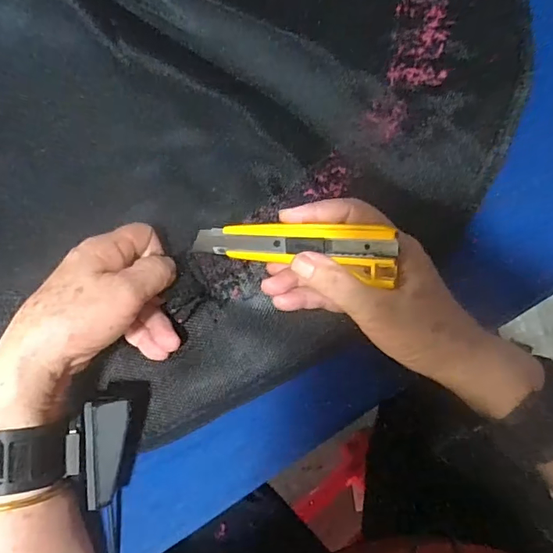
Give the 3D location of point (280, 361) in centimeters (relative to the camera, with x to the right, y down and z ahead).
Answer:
(0.3, 6.3, 34.4)

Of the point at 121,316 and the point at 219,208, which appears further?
the point at 219,208

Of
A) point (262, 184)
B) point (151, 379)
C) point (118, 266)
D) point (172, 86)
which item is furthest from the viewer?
point (172, 86)

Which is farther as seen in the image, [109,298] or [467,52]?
[467,52]

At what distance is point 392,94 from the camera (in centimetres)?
40.8

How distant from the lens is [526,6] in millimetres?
436

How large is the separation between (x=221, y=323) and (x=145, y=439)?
98 mm

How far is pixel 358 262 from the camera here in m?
0.299

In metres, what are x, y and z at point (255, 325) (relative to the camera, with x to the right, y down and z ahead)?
(-0.016, 0.037, 0.350)

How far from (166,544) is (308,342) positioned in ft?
0.557

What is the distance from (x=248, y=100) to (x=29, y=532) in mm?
359

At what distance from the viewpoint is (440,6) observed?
0.442m

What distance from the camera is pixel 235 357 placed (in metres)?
0.346

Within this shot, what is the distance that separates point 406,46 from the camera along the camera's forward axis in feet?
1.402

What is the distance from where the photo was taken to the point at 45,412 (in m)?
0.277

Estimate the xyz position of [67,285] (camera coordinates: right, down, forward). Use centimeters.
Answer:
(-12.7, 0.5, 28.2)

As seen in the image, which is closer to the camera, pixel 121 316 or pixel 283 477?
pixel 121 316

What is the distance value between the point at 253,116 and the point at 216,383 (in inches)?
9.12

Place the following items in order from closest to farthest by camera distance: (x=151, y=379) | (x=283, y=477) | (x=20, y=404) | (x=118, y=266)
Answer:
(x=20, y=404)
(x=118, y=266)
(x=151, y=379)
(x=283, y=477)

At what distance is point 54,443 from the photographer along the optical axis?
0.285 m

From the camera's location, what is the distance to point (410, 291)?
292 mm

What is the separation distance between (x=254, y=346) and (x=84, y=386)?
0.127 m

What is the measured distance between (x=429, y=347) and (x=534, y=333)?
93.6cm
